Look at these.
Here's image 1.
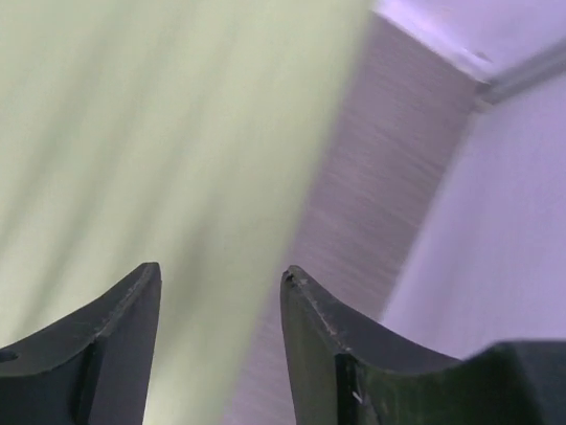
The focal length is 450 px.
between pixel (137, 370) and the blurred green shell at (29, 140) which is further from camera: The blurred green shell at (29, 140) is farther.
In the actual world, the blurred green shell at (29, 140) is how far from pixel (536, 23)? I'd say 21.9 inches.
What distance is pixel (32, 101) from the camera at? Depth: 8.7 inches.
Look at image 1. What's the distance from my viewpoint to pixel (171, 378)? Around 8.9 inches.
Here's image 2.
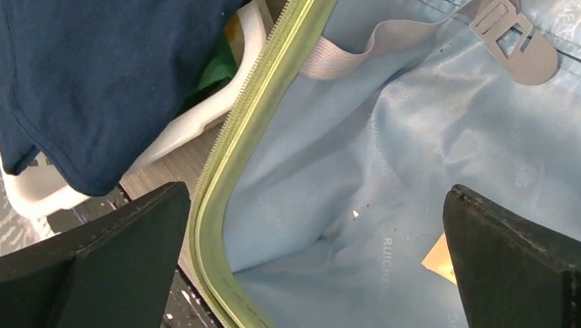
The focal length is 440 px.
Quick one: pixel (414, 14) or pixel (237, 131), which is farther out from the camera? Pixel (414, 14), it's more distant.
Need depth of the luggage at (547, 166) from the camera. Depth: 9.7 inches.
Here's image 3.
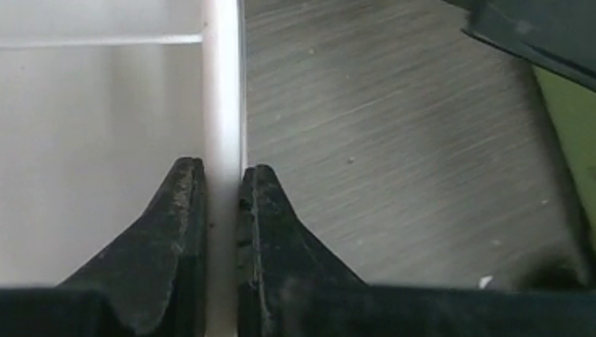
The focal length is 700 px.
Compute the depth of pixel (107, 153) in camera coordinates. The depth is 7.1 inches.
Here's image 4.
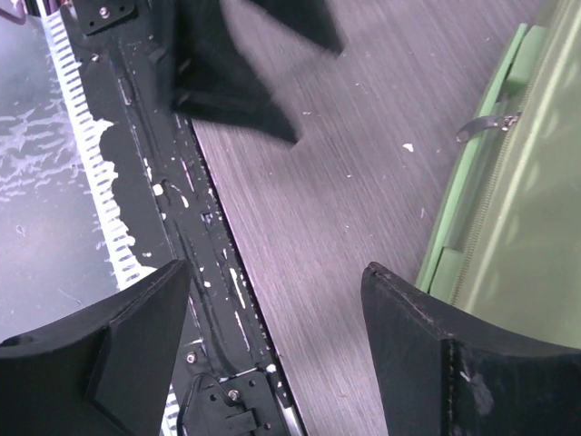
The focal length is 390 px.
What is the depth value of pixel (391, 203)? I'd estimate 14.7 inches.
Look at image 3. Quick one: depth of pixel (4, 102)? I'd say 7.0 inches.
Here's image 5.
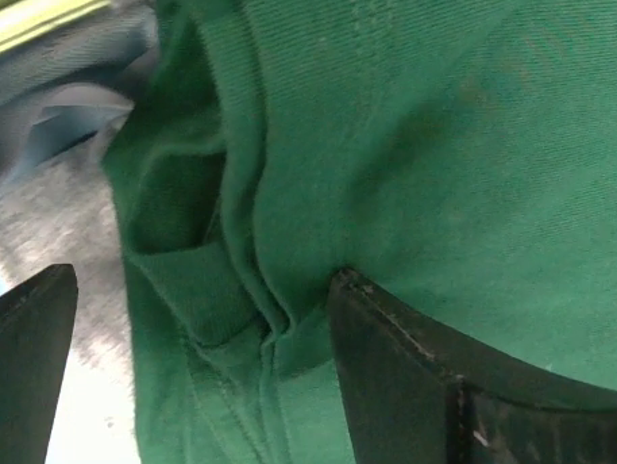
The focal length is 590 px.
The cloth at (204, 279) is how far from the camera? I'd estimate 5.1 inches.
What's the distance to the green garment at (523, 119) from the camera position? Estimated at 5.3 inches.
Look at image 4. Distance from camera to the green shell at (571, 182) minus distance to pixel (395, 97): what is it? My estimate is -8.5 inches.
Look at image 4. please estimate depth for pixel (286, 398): Approximately 14.2 inches.
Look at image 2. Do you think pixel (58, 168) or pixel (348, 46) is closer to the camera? That's pixel (348, 46).
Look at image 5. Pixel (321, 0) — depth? That's 3.6 inches.
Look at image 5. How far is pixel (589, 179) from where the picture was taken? Approximately 5.8 inches.
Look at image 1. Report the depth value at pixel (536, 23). Somewhere near 21.5 inches.
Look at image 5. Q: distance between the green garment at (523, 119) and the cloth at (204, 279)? approx 3.0 inches
